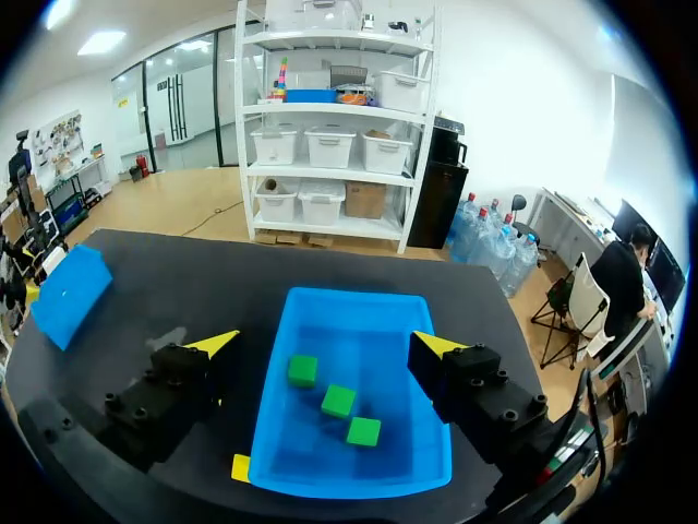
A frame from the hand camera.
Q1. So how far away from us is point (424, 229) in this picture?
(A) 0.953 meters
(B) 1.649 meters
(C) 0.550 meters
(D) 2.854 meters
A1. (B) 1.649 meters

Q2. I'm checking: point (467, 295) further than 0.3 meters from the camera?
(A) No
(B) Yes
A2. (B) Yes

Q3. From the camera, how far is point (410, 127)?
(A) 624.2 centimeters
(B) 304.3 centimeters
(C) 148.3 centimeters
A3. (C) 148.3 centimeters

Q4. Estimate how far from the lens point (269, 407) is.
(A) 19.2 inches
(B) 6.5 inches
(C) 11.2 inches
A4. (B) 6.5 inches

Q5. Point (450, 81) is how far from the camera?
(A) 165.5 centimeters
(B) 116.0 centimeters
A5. (B) 116.0 centimeters

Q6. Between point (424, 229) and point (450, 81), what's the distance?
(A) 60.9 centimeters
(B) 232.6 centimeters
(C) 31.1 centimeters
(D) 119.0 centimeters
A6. (D) 119.0 centimeters

